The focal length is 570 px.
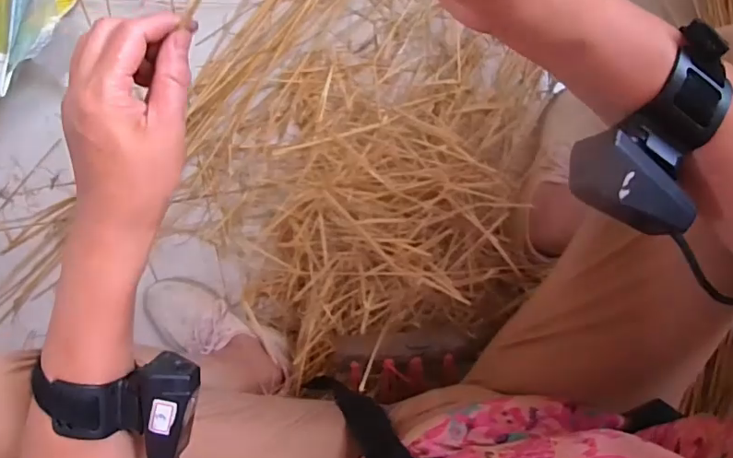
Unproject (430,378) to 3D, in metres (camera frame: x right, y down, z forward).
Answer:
(0.070, 0.158, 0.584)

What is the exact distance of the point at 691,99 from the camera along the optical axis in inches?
8.82

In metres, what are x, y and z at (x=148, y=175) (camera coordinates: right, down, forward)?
(-0.111, -0.026, 0.274)

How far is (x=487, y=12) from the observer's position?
0.227 m

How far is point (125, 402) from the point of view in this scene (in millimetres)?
304

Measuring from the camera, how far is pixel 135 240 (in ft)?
0.922

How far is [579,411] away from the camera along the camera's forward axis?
0.410m

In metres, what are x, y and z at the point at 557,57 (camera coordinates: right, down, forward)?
(0.088, -0.073, 0.237)

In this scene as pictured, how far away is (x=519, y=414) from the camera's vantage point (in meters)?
0.407

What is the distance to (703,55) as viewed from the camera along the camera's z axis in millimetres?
218

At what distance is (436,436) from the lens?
406 millimetres

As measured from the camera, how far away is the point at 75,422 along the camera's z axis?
0.916 feet
